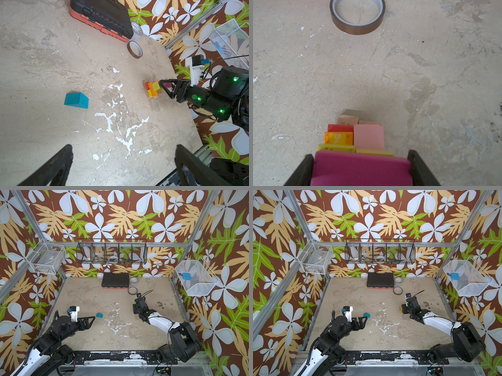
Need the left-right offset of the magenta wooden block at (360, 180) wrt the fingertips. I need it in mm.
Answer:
Right by 3 mm
